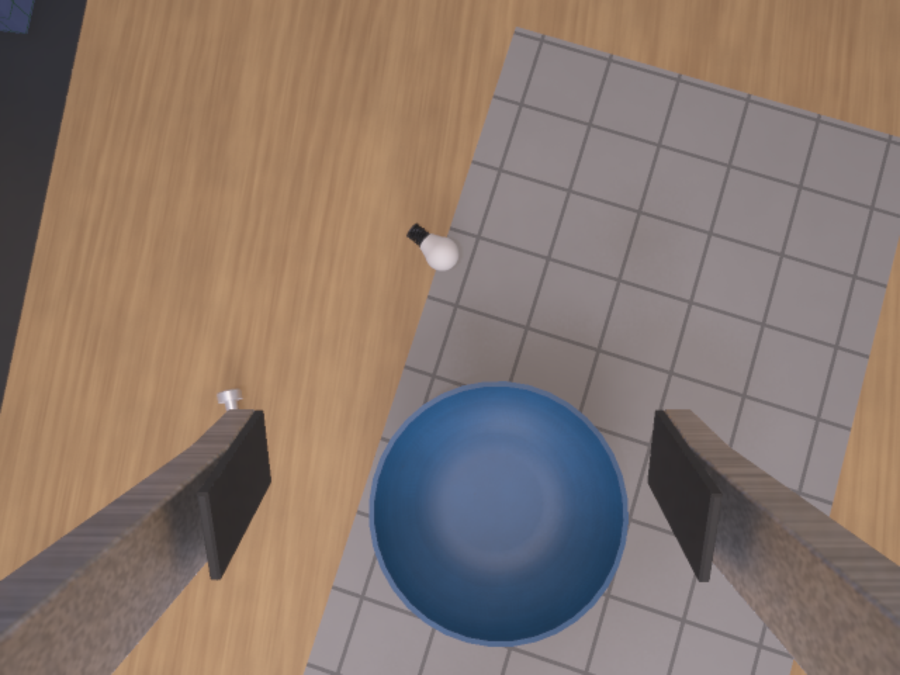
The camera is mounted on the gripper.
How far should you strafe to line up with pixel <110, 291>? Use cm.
Probably 23.3 cm to the left.
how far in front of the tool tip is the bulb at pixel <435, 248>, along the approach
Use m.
About 0.265 m.
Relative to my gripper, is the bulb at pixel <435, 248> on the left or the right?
For the bulb at pixel <435, 248>, it's left.
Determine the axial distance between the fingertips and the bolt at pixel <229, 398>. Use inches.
9.1 in or so.
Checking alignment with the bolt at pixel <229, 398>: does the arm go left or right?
Left for the bolt at pixel <229, 398>.
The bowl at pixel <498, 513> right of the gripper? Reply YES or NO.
YES
